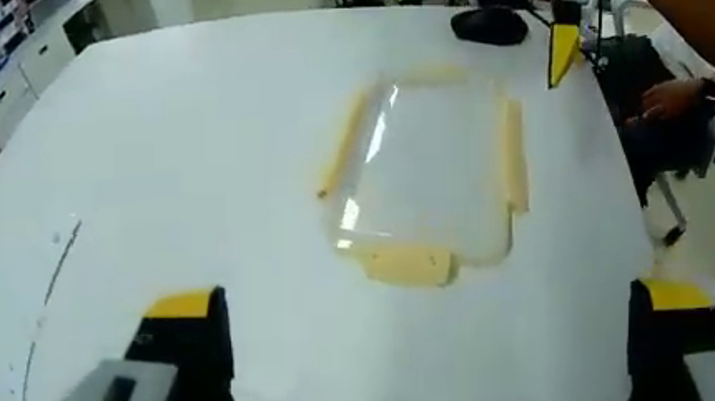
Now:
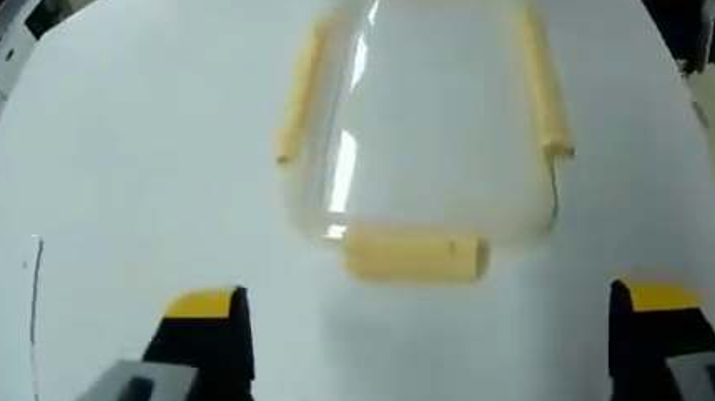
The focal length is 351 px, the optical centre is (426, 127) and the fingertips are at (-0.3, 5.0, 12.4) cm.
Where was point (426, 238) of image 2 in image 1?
[413, 253]
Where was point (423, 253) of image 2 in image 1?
[410, 262]
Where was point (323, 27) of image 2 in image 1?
[359, 101]
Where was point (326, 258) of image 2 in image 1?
[341, 263]
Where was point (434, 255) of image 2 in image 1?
[418, 264]
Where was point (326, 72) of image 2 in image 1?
[360, 134]
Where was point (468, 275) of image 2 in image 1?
[441, 281]
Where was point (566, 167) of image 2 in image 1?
[522, 218]
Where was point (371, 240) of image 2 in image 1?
[373, 251]
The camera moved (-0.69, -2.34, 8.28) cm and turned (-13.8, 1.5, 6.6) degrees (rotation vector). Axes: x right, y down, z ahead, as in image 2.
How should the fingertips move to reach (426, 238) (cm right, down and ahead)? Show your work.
Match in image 1: (413, 253)
Lens distortion: small
Without the rotation = (413, 253) rotated by (13.8, -1.5, -6.6) degrees = (414, 165)
Disparity in y = 165 - 238 = -73 px
Pixels from centre = 165 - 127 = 38 px
Depth = (focal length * move down - pixels from centre * move ahead) / disparity = (351 * (-2.34) - 38 * 8.28) / (-73) = (-821.34 - 314.64) / (-73) = -1135.98 / (-73) = 15.6 cm
Right of the camera: about 0.0 cm
Down from the camera: about 5.1 cm
Offset = (right, down, depth) - fingertips = (0.0, 5.1, 15.6) - (-0.3, 5.0, 12.4) = (0.3, 0.1, 3.2) cm
Would the fingertips close on that exact spot? no
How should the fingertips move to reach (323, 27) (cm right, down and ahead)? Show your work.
Match in image 1: (359, 101)
Lens distortion: too large to triangulate
Depth by eye: about 25.0 cm
Right of the camera: about -7.8 cm
Down from the camera: about -7.5 cm
Offset = (right, down, depth) - fingertips = (-7.8, -7.5, 25.0) - (-0.3, 5.0, 12.4) = (-7.5, -12.5, 12.6) cm
Would the fingertips close on that exact spot? no
